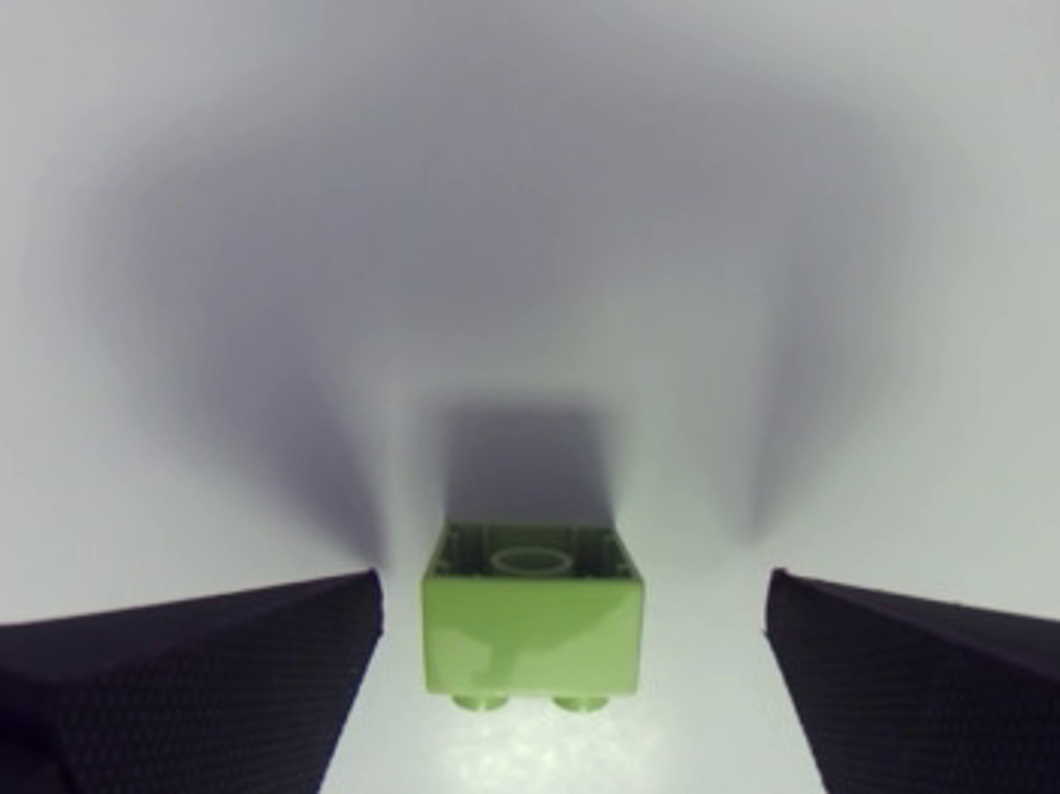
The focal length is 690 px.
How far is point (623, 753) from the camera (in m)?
0.13
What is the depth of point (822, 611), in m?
0.09
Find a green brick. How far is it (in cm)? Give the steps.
Position in the image: (536, 614)
Edges: (420, 613), (641, 618)
Size in pixels = √((641 - 420)² + (618 - 613)²) = 221 px
True size ≈ 3.1 cm
Distance from the camera = focal length · true size / size in pixels = 690 · 3.1 / 221 = 9.7 cm
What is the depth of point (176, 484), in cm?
11.7
